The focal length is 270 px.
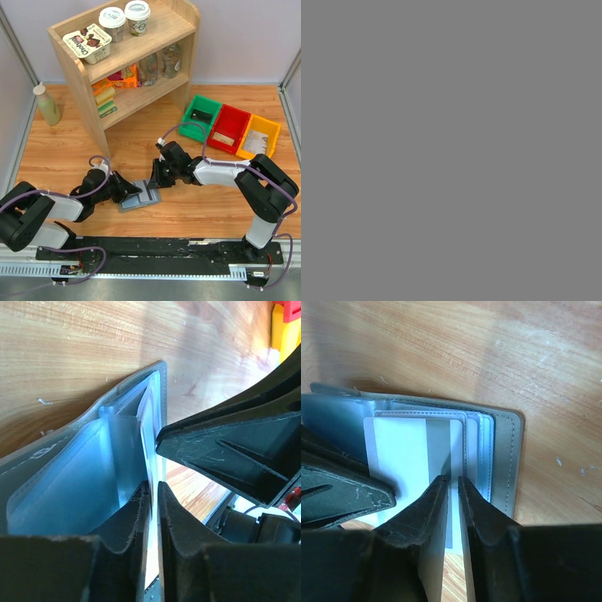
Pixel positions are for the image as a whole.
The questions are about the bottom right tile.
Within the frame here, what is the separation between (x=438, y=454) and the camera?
0.474ft

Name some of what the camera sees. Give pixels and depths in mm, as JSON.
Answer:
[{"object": "credit card", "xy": [406, 458], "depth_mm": 150}]

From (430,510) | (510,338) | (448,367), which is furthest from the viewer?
(448,367)

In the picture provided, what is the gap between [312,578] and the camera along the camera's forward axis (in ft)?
0.101

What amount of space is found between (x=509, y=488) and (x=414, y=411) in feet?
0.216

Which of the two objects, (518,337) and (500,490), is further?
(500,490)

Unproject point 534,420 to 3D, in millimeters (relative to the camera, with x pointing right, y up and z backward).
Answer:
(38, 14, -122)

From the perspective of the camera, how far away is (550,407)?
0.116 meters

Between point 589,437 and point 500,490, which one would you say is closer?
point 589,437

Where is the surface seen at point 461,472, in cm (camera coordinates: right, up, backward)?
(0.6, -1.1, -14.5)

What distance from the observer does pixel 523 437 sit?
0.129m

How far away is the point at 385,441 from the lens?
14.9 cm

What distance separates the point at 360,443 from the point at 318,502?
0.136ft

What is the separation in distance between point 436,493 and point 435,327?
8.3 cm

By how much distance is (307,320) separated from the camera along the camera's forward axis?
0.197 m

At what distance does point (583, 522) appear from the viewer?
12.7 centimetres

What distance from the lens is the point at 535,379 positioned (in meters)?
0.116

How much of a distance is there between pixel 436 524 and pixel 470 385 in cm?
7.7
